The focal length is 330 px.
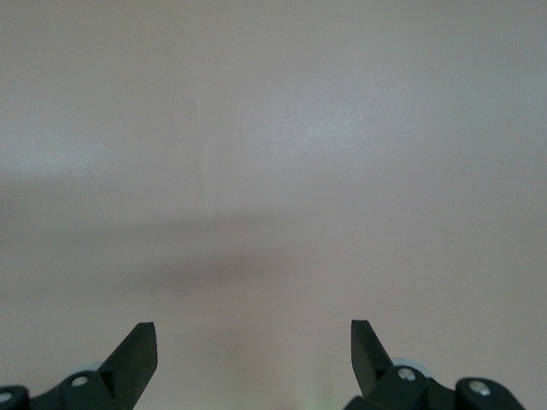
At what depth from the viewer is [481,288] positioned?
66.6cm

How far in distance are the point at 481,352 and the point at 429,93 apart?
0.539 m

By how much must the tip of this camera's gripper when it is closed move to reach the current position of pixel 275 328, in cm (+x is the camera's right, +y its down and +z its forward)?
(1.1, 19.2, 51.5)

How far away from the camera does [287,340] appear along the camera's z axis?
68.2 cm

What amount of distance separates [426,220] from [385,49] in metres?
0.338

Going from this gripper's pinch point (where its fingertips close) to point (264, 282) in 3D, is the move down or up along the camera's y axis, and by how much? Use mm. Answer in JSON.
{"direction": "down", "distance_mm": 94}

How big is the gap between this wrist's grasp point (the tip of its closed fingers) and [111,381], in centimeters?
6.8

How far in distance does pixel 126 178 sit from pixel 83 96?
173mm

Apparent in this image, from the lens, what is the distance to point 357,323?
142 mm

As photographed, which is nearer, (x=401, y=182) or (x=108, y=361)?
(x=108, y=361)

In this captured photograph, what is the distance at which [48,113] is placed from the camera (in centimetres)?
63.1

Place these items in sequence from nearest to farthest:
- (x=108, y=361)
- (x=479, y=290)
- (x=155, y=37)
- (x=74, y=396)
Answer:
(x=74, y=396)
(x=108, y=361)
(x=155, y=37)
(x=479, y=290)

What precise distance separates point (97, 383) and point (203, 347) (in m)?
0.634

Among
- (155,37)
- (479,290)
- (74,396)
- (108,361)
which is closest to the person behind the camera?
(74,396)

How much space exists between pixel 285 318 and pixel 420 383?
1.978 feet

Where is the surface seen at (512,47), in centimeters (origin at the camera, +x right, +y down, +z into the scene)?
(44.0, -29.6, 61.0)

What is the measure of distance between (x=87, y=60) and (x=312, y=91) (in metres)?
0.430

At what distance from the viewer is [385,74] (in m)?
0.620

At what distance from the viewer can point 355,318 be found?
67.4 cm

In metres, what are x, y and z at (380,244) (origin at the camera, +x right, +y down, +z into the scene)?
(0.209, 0.076, 0.657)

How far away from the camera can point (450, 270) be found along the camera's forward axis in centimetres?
66.2

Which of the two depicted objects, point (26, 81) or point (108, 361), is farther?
point (26, 81)

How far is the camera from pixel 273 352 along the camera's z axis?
68.5 cm

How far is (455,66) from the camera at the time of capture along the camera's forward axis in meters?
0.616

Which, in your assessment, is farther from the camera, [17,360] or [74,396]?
[17,360]

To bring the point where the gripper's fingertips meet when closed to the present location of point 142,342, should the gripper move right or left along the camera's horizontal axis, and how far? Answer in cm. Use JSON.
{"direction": "left", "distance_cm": 4.4}

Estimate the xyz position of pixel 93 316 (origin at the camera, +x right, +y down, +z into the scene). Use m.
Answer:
(-0.376, 0.227, 0.676)
